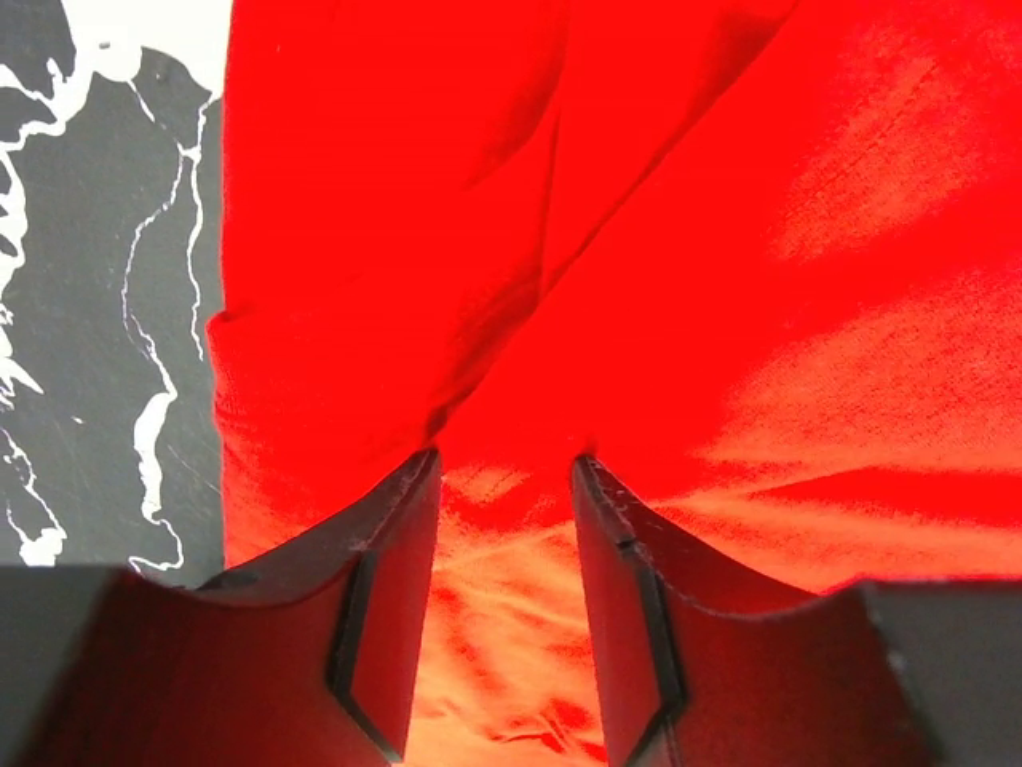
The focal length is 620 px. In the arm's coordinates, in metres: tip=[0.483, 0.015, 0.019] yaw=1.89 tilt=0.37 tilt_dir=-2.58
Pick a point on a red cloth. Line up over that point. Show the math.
Red cloth: pixel (700, 243)
Going straight down, the gripper lands at: (505, 470)
Error right in the image ≈ 0.035 m
Error up in the image ≈ 0.059 m
Image right, in the arm's axes = (cos(yaw), sin(yaw)) = (cos(1.89), sin(1.89)) = (-0.314, 0.949)
Image up, in the arm's axes = (-sin(yaw), cos(yaw)) = (-0.949, -0.314)
Move = error right × image right + error up × image up = 0.035 × (-0.314, 0.949) + 0.059 × (-0.949, -0.314) = (-0.067, 0.015) m
Goal = tip + move = (0.483, 0.015) + (-0.067, 0.015) = (0.416, 0.030) m
Length of the move = √((-0.067)² + 0.015²) = 0.069 m
Lined up before the move (within 0.02 m)? 0.069 ≥ 0.02, so no
